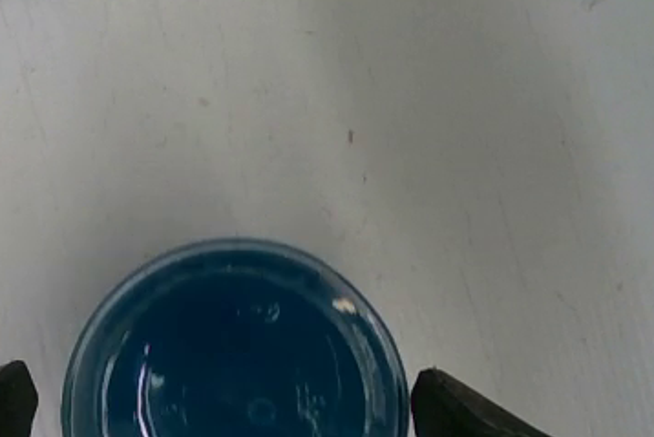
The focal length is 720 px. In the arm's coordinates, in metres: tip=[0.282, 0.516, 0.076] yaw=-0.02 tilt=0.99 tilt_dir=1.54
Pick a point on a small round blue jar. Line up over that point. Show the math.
Small round blue jar: pixel (236, 410)
Spot straight below the gripper: (220, 384)
Offset right in the image ≈ 0.003 m
Offset up in the image ≈ -0.005 m
Image right, in the arm's axes = (cos(yaw), sin(yaw)) = (cos(-0.02), sin(-0.02)) = (1.000, -0.020)
Image up, in the arm's axes = (-sin(yaw), cos(yaw)) = (0.020, 1.000)
Move = offset right × image right + offset up × image up = 0.003 × (1.000, -0.020) + (-0.005) × (0.020, 1.000) = (0.003, -0.005) m
Target = tip + move = (0.282, 0.516) + (0.003, -0.005) = (0.285, 0.511) m
Distance to move = √(0.003² + (-0.005)²) = 0.006 m
Lined up before moving (within 0.02 m)? 0.006 < 0.02, so yes
